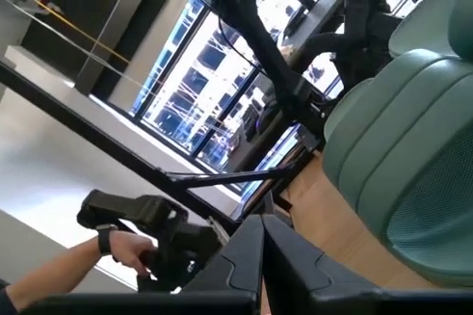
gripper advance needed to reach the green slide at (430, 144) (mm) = 54
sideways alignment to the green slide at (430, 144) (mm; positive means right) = 86
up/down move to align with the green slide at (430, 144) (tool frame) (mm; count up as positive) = 15
